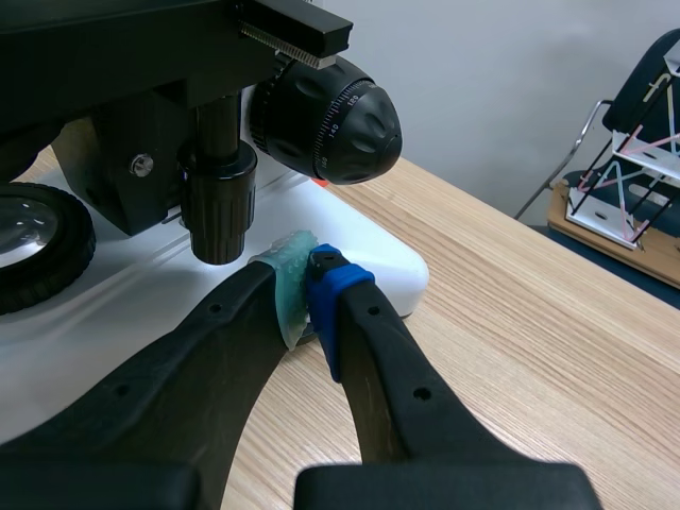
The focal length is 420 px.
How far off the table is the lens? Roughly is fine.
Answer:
approximately 22 centimeters
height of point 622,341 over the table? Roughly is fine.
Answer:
approximately 0 centimeters
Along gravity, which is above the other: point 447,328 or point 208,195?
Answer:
point 208,195
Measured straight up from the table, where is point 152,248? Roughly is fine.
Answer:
approximately 7 centimeters
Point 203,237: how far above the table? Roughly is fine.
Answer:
approximately 10 centimeters
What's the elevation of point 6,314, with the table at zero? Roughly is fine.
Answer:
approximately 7 centimeters
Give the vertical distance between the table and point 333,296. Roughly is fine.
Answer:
approximately 14 centimeters
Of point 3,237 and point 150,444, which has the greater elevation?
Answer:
point 150,444
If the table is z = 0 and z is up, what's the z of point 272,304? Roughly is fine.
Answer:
approximately 13 centimeters
